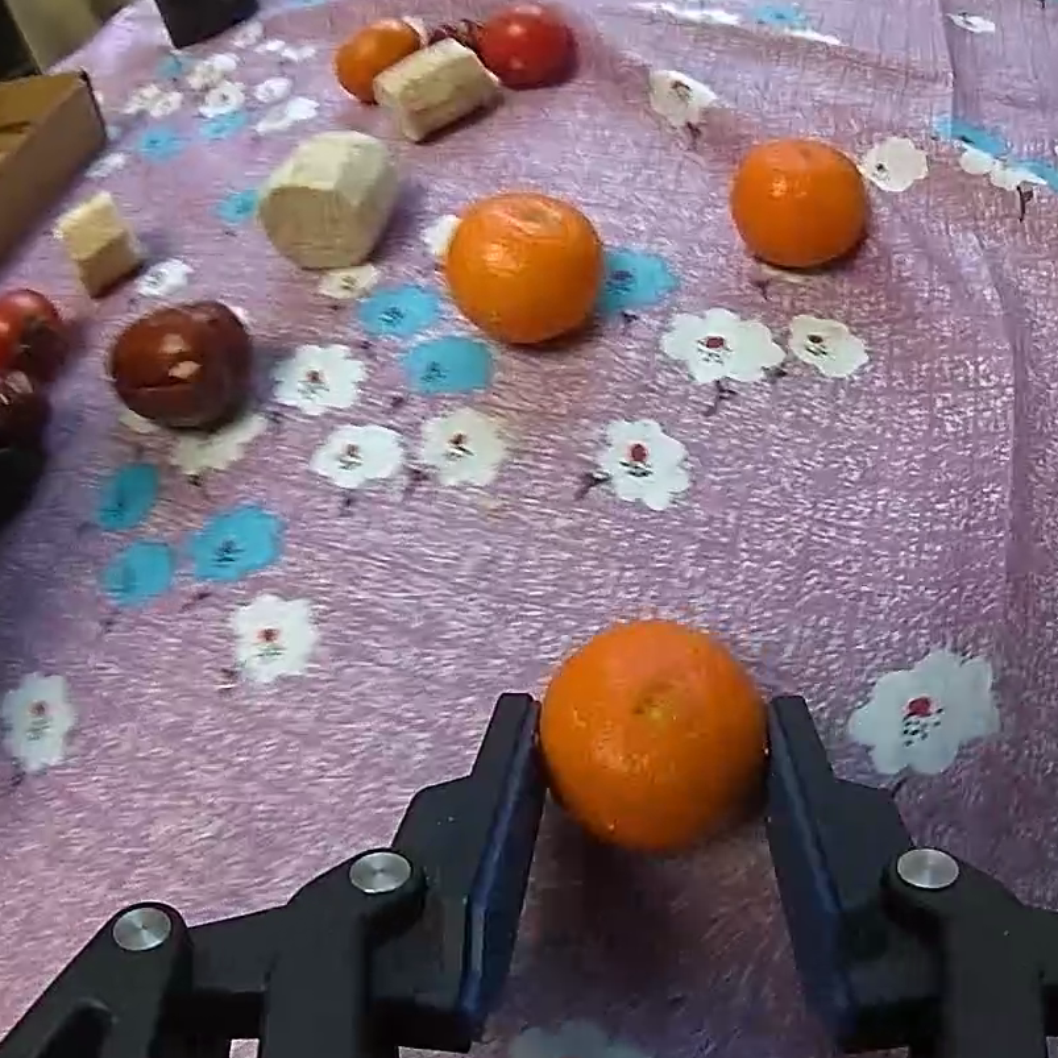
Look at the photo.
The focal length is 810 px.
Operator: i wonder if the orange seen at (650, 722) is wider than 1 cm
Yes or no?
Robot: yes
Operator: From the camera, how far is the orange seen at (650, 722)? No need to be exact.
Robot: Approximately 10 cm.
